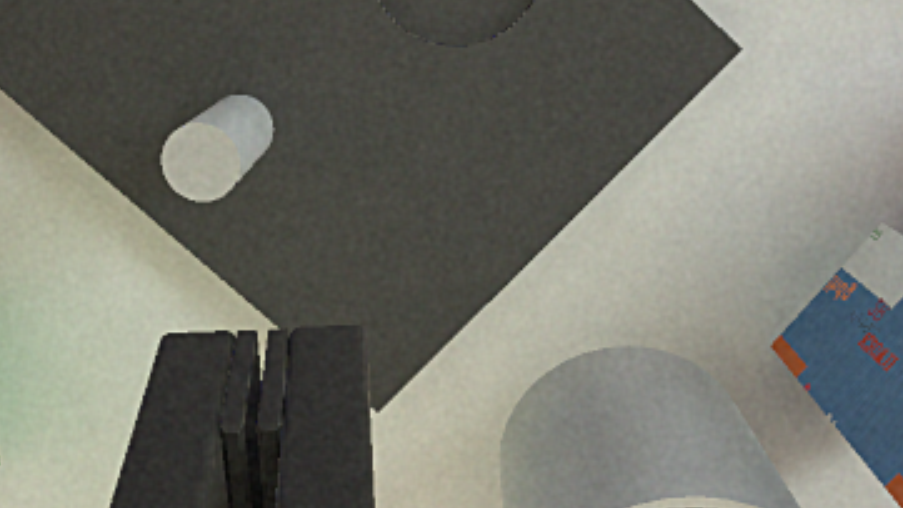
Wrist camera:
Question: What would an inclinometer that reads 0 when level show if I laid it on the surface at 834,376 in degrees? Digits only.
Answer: 90

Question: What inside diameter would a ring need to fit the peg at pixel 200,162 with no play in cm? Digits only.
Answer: 2

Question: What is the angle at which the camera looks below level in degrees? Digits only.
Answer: 75

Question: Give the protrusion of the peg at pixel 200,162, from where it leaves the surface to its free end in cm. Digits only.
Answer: 6

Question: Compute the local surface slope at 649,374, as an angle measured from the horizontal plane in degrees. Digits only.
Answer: 90

